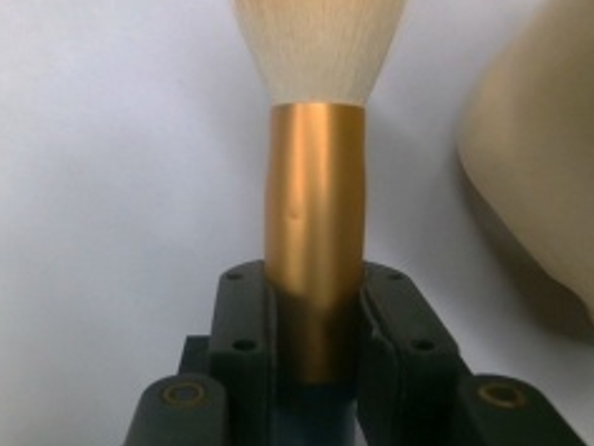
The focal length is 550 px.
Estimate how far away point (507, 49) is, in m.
0.123
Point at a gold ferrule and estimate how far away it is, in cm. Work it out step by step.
Location: (315, 190)
Edge pixels: (314, 104), (314, 381)
Apparent size = 381 - 104 = 277 px
True size ≈ 4.1 cm
Depth = focal length · true size / apparent size = 550 · 4.1 / 277 = 8.1 cm
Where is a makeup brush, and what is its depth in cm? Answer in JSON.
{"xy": [318, 16], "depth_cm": 7.9}
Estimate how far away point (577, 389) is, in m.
0.133
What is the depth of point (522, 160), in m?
0.104
